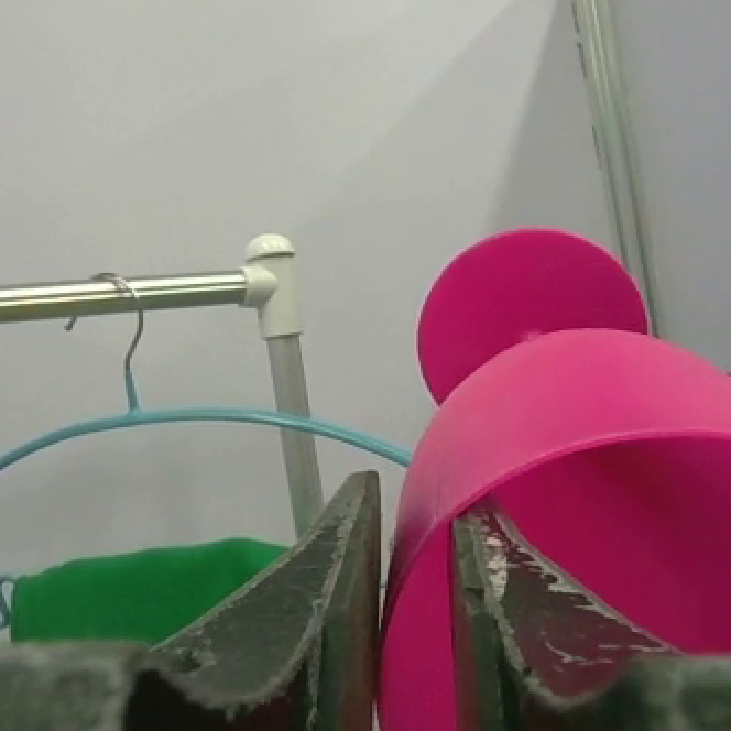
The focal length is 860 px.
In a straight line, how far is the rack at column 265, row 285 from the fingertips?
around 0.387 metres
